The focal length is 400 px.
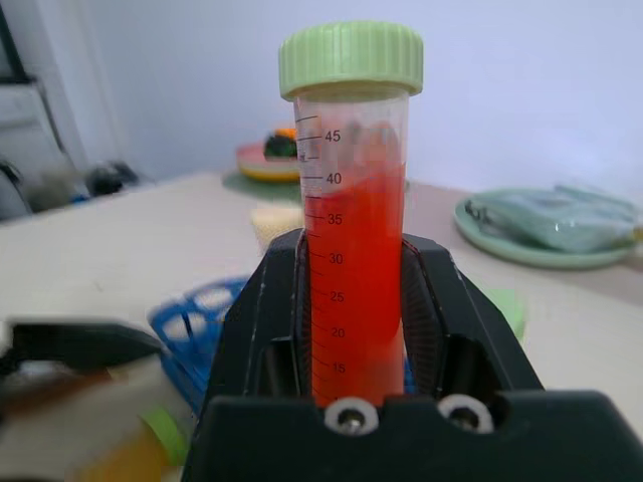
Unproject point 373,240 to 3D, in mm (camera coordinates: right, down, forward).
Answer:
(13, 0, 90)

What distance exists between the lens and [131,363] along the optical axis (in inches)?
8.16

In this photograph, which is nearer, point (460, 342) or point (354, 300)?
point (460, 342)

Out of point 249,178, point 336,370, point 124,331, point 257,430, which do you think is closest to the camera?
point 257,430

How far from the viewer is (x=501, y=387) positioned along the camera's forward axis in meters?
0.062

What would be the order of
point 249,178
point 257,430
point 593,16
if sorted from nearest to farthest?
1. point 257,430
2. point 593,16
3. point 249,178

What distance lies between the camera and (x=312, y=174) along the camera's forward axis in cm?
8.8

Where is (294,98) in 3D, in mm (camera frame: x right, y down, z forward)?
(-5, -31, 86)

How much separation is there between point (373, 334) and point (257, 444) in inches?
2.00

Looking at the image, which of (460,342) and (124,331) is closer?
(460,342)

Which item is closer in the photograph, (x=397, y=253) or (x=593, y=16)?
(x=397, y=253)

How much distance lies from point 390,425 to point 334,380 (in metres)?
0.053

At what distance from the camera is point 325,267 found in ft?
0.306

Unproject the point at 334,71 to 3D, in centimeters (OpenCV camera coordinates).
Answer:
(0.3, -3.2, 7.4)

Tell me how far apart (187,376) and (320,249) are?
0.181 meters

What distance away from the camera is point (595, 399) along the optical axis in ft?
0.176

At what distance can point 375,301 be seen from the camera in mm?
95

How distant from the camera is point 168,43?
942 millimetres

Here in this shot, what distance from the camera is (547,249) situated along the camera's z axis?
38.5 centimetres

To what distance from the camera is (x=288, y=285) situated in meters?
0.075

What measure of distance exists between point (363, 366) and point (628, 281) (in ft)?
1.282

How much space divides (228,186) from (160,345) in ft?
1.736
